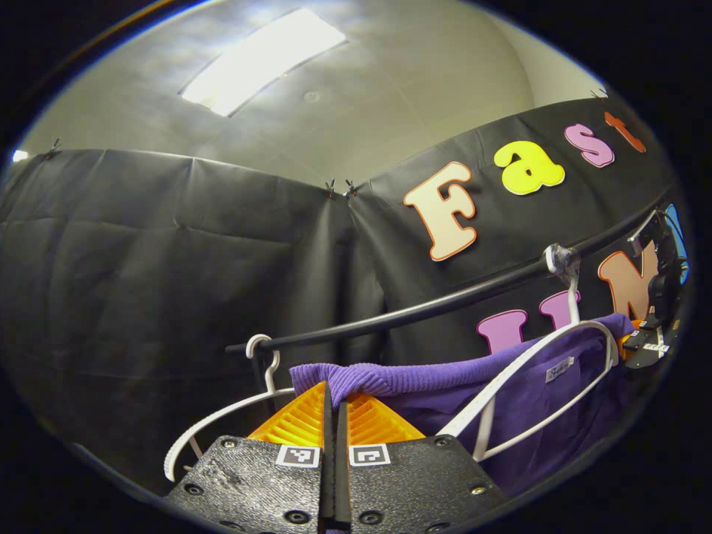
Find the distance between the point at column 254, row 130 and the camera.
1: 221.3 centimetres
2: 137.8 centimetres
2
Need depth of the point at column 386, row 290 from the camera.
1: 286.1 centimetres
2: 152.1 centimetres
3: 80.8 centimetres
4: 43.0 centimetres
3
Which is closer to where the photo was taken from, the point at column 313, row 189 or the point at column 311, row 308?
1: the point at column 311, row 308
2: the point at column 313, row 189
1
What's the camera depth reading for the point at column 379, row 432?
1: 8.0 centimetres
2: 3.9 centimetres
1
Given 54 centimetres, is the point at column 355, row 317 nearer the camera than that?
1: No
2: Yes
1
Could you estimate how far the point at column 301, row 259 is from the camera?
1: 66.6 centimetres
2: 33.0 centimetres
1
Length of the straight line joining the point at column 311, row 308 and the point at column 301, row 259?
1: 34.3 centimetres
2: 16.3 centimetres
2
